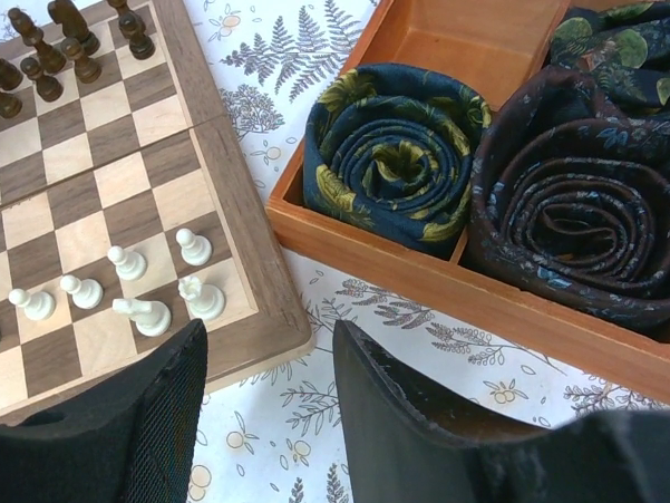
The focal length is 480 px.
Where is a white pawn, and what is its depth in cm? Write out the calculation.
Pixel: (86, 292)
Edge pixels: (63, 289), (101, 296)
Apparent span = √((101 - 63)² + (296 - 289)²) = 39 px
Physical span ≈ 2.0 cm
Depth = focal length · physical span / apparent span = 480 · 2.0 / 39 = 24.6 cm
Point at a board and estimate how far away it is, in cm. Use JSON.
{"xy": [148, 179], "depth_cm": 27.6}
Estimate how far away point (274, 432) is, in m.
0.238
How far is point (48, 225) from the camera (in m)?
0.278
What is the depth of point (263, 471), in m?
0.232
